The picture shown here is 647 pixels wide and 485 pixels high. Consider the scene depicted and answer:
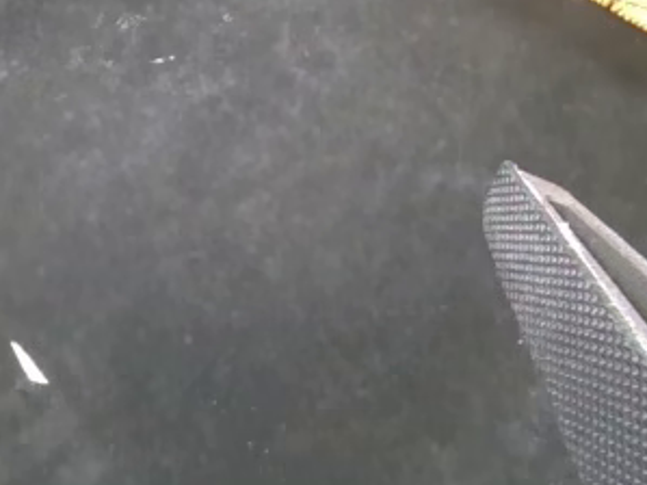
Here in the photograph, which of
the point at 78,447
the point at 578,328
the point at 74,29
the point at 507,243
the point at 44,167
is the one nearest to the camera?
the point at 578,328

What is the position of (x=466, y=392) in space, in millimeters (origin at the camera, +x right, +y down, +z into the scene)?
(46, 51, 254)

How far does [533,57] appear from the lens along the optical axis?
0.309m

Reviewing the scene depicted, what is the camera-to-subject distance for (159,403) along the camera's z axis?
25.1cm

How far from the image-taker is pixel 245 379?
25.5 centimetres

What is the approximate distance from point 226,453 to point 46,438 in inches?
2.61

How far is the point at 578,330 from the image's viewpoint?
11.2cm

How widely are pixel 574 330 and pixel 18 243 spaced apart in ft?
0.751

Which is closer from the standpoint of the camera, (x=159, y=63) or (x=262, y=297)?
(x=262, y=297)

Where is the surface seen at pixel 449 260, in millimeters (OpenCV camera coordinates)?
(44, 6, 273)

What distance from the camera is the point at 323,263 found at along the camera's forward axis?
273 mm

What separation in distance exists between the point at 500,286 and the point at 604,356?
0.165 metres

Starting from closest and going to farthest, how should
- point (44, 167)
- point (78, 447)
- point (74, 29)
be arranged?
point (78, 447) → point (44, 167) → point (74, 29)

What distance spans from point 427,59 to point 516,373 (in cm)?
13.4

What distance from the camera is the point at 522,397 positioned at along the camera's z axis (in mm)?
254

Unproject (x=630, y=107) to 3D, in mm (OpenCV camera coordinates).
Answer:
(116, -53, 298)

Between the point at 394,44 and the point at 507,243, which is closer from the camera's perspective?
the point at 507,243

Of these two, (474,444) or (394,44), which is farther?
(394,44)

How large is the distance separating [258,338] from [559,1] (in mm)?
194

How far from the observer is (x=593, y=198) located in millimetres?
282

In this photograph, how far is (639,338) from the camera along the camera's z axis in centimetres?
9.9

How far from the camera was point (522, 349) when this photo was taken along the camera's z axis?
0.854 feet

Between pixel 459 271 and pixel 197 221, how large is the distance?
0.100 metres
